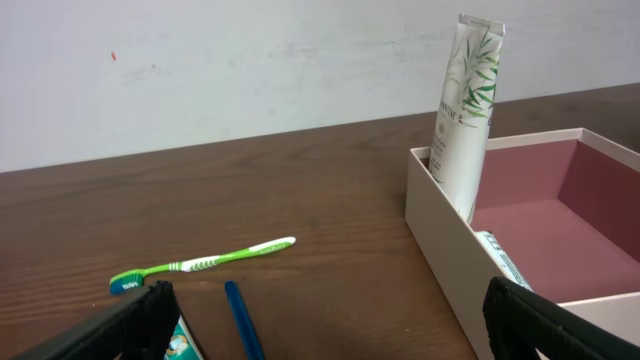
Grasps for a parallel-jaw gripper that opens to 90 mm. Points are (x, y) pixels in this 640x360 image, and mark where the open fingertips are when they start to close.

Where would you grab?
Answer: [[207, 254], [208, 274]]

